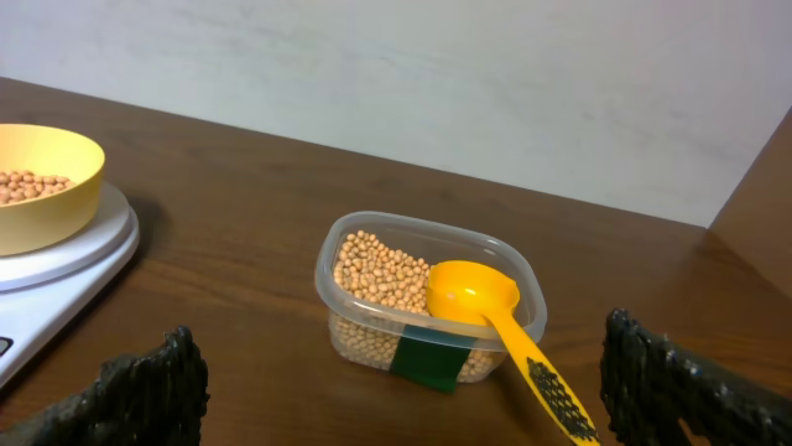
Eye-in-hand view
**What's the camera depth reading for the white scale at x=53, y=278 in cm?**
Around 26.5cm.

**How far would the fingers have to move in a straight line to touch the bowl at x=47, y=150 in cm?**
Around 35.2cm, I'd say.

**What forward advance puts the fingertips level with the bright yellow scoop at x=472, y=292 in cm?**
16.7cm.

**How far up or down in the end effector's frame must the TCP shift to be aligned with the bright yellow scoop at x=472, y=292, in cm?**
The gripper should go 9.4cm down.

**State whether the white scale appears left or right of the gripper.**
I'd say left.

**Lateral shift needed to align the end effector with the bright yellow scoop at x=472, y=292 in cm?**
About 5.6cm to the right, I think.

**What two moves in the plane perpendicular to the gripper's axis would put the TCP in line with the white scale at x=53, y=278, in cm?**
It's 22.7cm to the left and 7.4cm down in the gripper's frame.

